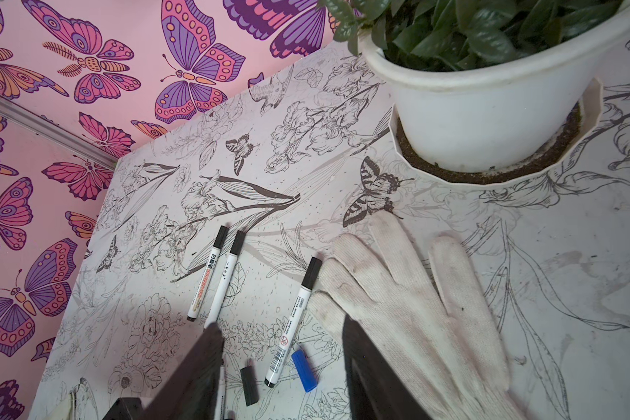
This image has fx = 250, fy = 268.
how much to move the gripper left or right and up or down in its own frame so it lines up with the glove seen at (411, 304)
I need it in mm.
Right by 119 millimeters, then down by 97 millimeters
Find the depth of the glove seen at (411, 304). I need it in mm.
228 millimeters
